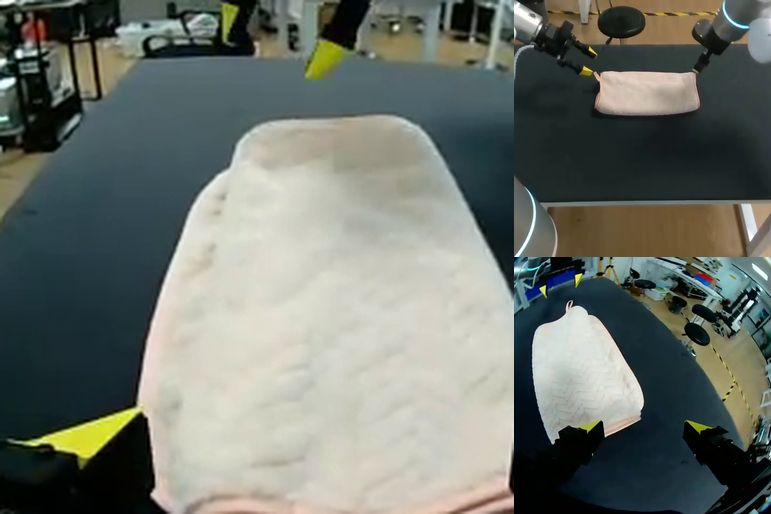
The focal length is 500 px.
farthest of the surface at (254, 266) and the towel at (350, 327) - The surface at (254, 266)
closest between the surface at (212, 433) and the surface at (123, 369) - The surface at (212, 433)
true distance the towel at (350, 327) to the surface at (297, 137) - 20cm
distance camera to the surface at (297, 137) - 40cm
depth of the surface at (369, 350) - 24cm
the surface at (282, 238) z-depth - 32cm
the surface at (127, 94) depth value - 63cm
